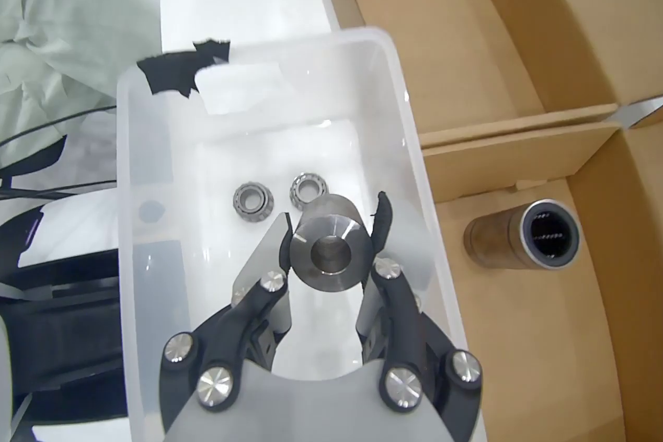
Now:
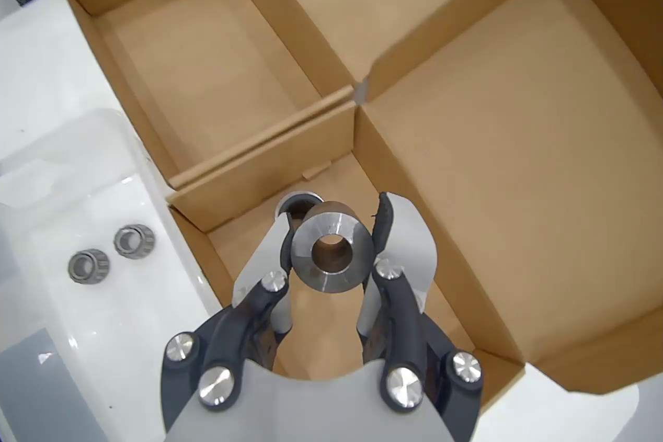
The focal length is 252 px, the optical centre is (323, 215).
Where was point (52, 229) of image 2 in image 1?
[224, 149]
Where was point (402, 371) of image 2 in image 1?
on the gripper
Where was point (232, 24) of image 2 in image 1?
[461, 4]
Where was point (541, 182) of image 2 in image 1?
out of view
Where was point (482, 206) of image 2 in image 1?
out of view
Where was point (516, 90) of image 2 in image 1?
out of view
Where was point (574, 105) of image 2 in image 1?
out of view
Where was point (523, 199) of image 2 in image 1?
out of view
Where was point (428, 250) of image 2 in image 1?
moved
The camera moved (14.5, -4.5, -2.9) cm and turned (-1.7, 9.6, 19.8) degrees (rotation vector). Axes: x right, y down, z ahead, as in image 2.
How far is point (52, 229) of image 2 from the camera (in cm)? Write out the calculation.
Same point in image 1: (224, 149)
Lens distortion: too large to triangulate
Depth by eye ≈ 26.7 cm
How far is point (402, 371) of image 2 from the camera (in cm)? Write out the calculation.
Same point in image 1: it moves with the camera, so can't triangulate
Depth by eye ≈ 5.8 cm
